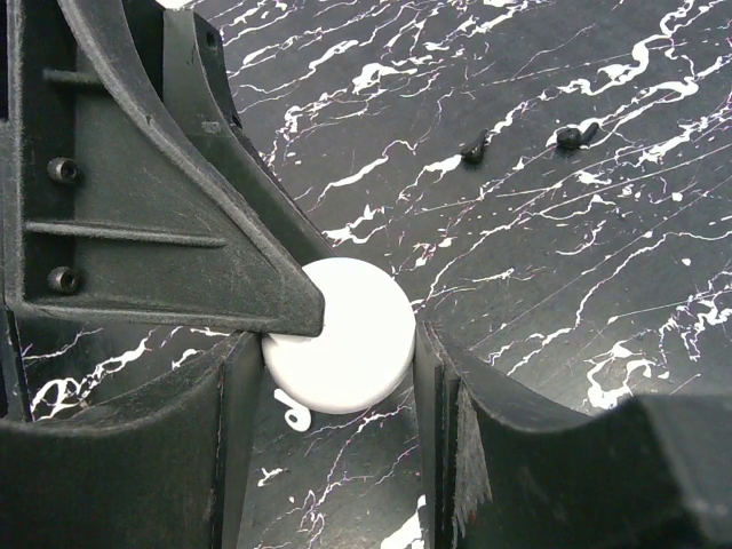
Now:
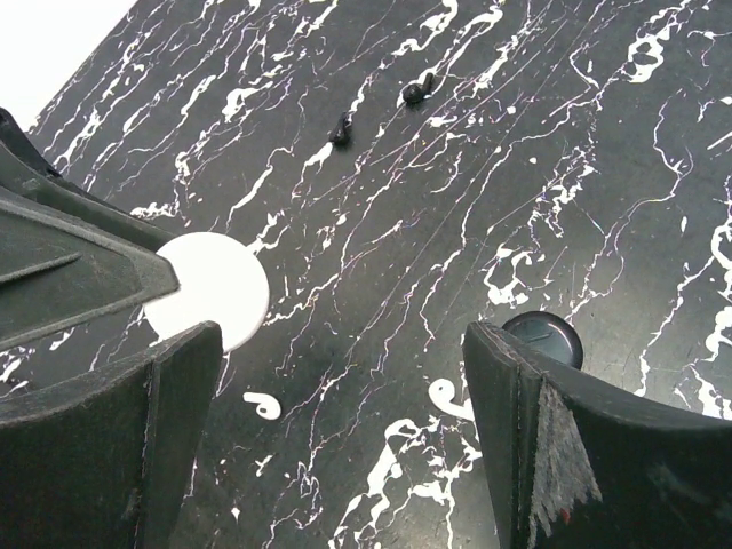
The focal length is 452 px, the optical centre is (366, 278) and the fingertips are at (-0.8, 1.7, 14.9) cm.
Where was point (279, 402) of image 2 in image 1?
[311, 415]
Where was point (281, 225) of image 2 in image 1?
[377, 223]
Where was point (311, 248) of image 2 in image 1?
[402, 260]
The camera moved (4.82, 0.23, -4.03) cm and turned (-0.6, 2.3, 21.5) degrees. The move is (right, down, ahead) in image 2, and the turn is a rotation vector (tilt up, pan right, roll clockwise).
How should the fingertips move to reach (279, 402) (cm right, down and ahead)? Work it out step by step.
Match in image 1: (311, 415)
Lens distortion: small
With the camera's turn undone = (311, 415) rotated by (0.6, -2.3, -21.5) degrees = (346, 424)
Disparity in x = 346 − 279 = 67 px
Pixels from centre = 346 − 366 = -20 px
Depth = (focal length × move right − pixels from centre × move ahead) / disparity = (452 × 4.82 − (-20) × (-4.03)) / 67 = (2178.64 − 80.6) / 67 = 2098.04 / 67 = 31.3 cm
Right of the camera = (x − centre x) × depth / focal length = (279 − 366) × 31.3 / 452 = -6.0 cm
Down from the camera = (y − centre y) × depth / focal length = (402 − 278) × 31.3 / 452 = 8.6 cm
Offset = (right, down, depth) − fingertips = (-6.0, 8.6, 31.3) − (-0.8, 1.7, 14.9) = (-5.2, 6.9, 16.4) cm
Between the fingers? no
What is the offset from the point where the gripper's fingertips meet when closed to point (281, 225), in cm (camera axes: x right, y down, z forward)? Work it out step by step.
Match in image 1: (377, 223)
Lens distortion: small
With the camera's turn undone = (377, 223) rotated by (0.6, -2.3, -21.5) degrees = (337, 221)
Disparity in x = 337 − 281 = 56 px
Pixels from centre = 337 − 366 = -29 px
Depth = (focal length × move right − pixels from centre × move ahead) / disparity = (452 × 4.82 − (-29) × (-4.03)) / 56 = (2178.64 − 116.87) / 56 = 2061.77 / 56 = 36.8 cm
Right of the camera = (x − centre x) × depth / focal length = (281 − 366) × 36.8 / 452 = -6.9 cm
Down from the camera = (y − centre y) × depth / focal length = (225 − 278) × 36.8 / 452 = -4.3 cm
Offset = (right, down, depth) − fingertips = (-6.9, -4.3, 36.8) − (-0.8, 1.7, 14.9) = (-6.1, -6.0, 21.9) cm
Between the fingers? no
